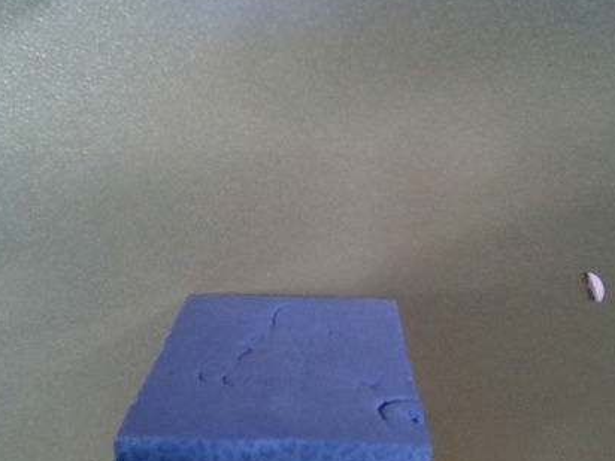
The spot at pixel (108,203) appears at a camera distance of 15.6 centimetres.
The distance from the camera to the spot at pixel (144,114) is 14.8 centimetres.
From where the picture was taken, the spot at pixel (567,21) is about 13.7 centimetres away.
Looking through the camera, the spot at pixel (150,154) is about 15.1 centimetres away.
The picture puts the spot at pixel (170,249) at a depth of 15.9 centimetres.
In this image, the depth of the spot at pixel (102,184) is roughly 15.4 centimetres.
